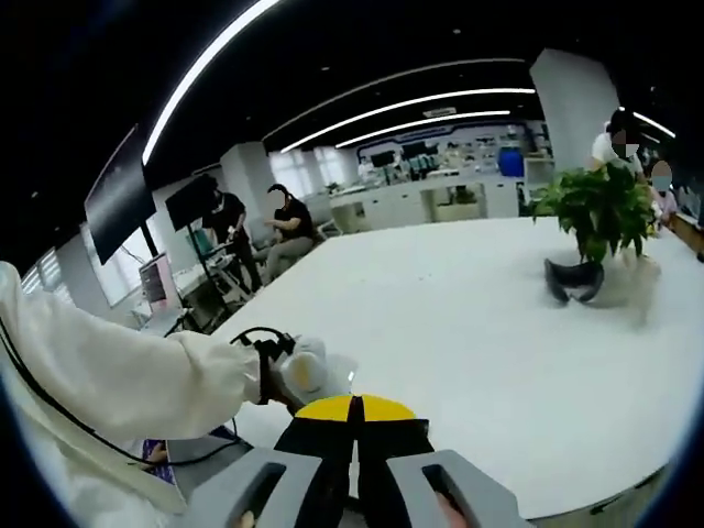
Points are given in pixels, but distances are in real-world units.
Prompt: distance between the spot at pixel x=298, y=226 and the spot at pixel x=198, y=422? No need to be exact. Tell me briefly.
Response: 2.2 m

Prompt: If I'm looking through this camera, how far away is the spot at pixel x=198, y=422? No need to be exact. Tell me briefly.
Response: Looks like 0.2 m.

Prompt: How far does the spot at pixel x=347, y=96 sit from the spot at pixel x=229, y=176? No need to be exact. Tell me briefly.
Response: Around 2.4 m, point to point.

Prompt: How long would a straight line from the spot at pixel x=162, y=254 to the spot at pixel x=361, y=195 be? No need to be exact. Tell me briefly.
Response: Roughly 2.4 m in a straight line.

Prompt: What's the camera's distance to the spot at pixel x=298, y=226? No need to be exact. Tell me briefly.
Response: 2.2 m or so.

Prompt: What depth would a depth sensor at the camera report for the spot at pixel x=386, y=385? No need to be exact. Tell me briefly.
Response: Close to 0.4 m.

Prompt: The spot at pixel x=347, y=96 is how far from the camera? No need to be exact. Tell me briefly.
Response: The spot at pixel x=347, y=96 sits about 2.8 m away.

